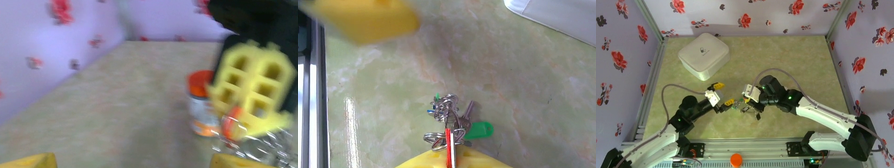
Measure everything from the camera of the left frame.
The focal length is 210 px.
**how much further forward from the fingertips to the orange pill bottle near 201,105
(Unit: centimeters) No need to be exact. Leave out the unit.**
20

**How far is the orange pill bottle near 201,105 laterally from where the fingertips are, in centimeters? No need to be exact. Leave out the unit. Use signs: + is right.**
11

